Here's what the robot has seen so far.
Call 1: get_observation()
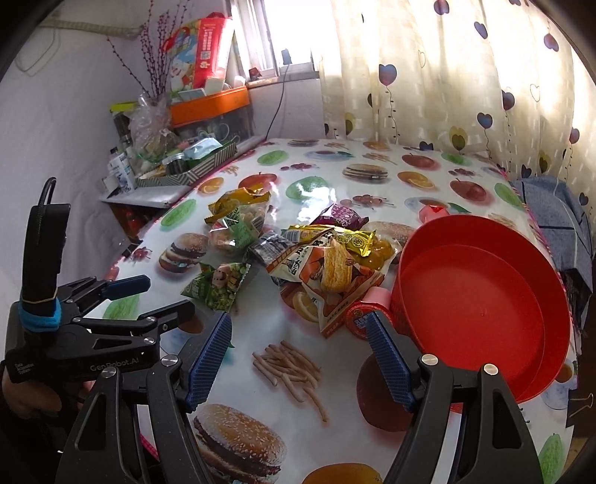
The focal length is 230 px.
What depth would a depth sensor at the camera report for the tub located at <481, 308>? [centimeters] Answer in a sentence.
The camera is 18.7 centimetres from the tub located at <481, 308>.
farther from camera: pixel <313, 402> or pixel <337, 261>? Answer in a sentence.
I'd go with pixel <337, 261>.
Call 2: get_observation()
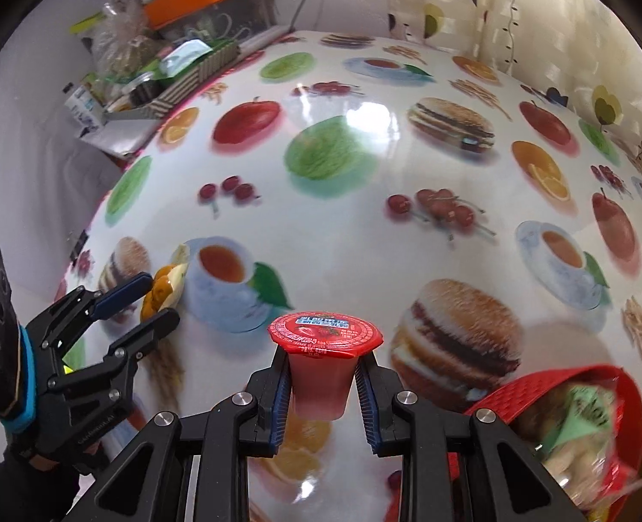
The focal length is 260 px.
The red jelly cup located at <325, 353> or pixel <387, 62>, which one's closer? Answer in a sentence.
The red jelly cup located at <325, 353> is closer.
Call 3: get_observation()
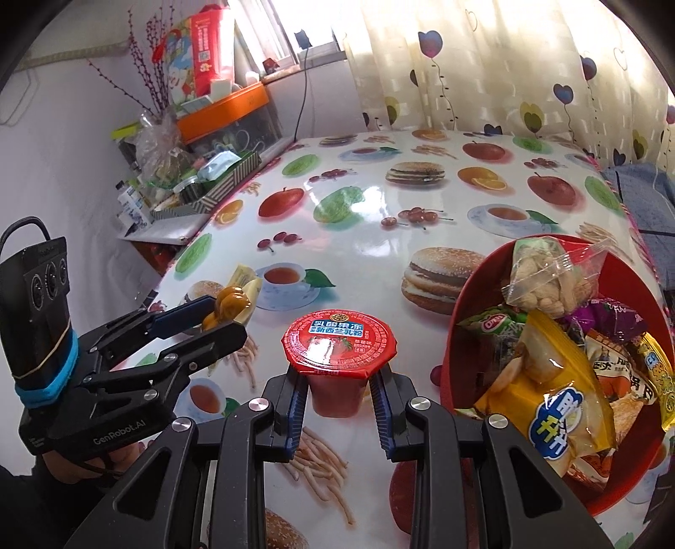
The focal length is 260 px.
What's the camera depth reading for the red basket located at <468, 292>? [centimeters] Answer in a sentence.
It's about 16.3 centimetres away.
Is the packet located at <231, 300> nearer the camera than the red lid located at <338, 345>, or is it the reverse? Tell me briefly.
The red lid.
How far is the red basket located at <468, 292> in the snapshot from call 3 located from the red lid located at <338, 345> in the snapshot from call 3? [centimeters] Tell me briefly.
About 11.1 centimetres.
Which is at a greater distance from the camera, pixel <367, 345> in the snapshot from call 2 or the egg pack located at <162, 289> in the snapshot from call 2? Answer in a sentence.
The egg pack located at <162, 289> in the snapshot from call 2 is farther.
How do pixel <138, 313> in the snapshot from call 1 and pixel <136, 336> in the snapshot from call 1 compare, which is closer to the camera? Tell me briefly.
Should be pixel <136, 336> in the snapshot from call 1.
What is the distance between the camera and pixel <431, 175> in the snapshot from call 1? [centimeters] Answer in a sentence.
It's roughly 40.4 centimetres from the lens.
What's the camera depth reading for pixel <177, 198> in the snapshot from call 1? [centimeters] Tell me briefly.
53.4 centimetres, roughly.
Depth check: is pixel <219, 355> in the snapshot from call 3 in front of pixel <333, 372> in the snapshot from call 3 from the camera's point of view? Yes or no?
No
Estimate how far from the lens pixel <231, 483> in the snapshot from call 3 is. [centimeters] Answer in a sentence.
Pixel <231, 483> in the snapshot from call 3 sits about 4.4 centimetres away.
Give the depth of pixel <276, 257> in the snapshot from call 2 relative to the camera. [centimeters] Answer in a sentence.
It's about 19.1 centimetres away.
